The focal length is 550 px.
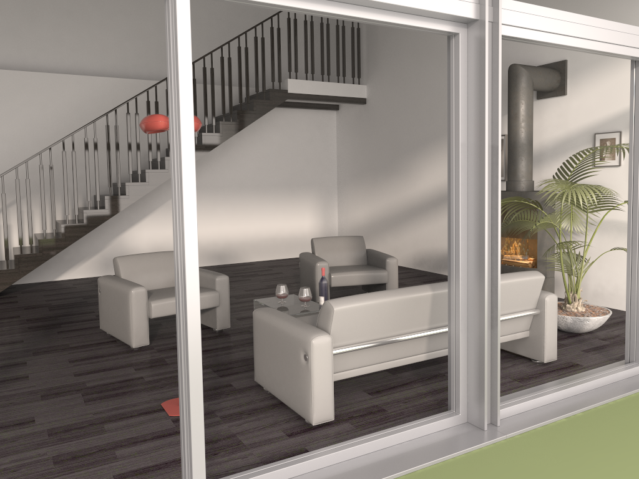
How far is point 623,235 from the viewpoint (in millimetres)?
5652

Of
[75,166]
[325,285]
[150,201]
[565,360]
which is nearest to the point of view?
[565,360]

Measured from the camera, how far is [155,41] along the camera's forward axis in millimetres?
9611

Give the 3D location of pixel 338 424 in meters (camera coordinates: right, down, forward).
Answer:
(0.11, 1.18, 3.16)

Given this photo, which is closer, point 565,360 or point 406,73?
point 565,360

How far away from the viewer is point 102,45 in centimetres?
919

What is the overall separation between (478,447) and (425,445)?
0.27 meters

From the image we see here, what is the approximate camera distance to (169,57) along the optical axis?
222 cm

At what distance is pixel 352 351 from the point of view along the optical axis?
324cm

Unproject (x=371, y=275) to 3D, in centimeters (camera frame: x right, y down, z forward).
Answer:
(56, 62, 594)

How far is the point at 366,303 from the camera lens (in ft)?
10.6

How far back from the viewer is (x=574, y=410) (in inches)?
128

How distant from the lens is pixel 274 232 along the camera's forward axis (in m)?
9.82

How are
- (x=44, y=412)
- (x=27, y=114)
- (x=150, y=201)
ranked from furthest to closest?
(x=150, y=201)
(x=27, y=114)
(x=44, y=412)

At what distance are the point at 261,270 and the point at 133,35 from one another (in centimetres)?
460

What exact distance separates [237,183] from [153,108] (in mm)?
1811

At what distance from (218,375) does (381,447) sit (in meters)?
1.58

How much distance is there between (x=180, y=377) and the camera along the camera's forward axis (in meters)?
2.32

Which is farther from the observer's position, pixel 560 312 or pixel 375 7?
pixel 560 312

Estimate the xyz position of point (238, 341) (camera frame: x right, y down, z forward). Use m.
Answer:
(-0.71, 1.08, 4.85)

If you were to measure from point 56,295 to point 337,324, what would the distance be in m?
5.18

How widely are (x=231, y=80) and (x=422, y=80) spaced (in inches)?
112

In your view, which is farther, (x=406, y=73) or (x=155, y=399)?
(x=406, y=73)
